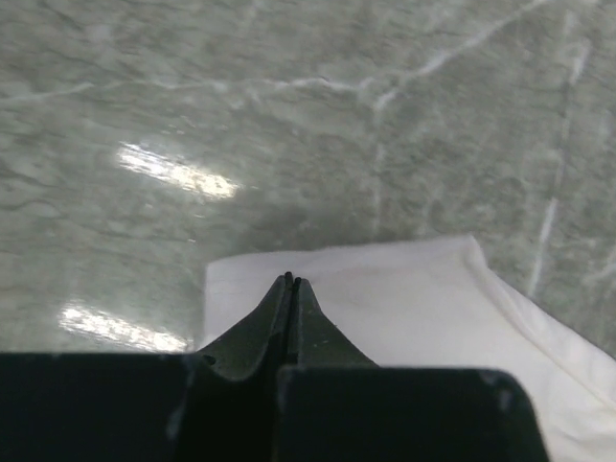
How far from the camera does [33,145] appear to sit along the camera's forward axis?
0.751 feet

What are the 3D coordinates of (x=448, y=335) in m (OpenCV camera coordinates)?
(0.093, 0.069, 0.270)

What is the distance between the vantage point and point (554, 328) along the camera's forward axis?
0.285 meters

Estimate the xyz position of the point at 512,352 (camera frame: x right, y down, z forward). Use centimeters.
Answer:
(14.2, 8.4, 27.8)

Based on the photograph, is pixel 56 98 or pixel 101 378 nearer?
pixel 101 378

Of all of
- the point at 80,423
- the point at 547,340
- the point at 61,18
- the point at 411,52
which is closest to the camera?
the point at 80,423

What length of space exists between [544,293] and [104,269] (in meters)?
0.290

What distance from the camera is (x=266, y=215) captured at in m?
0.251

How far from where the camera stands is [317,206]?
0.840 feet

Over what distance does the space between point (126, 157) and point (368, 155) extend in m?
0.145

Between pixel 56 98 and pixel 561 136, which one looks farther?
pixel 561 136

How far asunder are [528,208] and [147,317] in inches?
10.18

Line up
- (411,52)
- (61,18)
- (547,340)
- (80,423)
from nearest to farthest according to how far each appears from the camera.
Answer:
(80,423), (61,18), (411,52), (547,340)

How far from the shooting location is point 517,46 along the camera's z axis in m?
0.271

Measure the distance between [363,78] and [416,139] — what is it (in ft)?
0.168

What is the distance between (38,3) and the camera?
0.740ft

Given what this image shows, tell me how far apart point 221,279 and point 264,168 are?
0.072 meters

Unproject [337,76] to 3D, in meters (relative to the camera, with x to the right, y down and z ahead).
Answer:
(0.018, -0.095, 0.253)

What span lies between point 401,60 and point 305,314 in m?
0.210

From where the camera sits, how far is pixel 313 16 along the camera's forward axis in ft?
0.817

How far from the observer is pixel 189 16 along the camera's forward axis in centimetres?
23.8

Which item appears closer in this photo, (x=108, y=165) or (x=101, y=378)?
(x=101, y=378)

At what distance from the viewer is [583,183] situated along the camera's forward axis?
28.5 centimetres
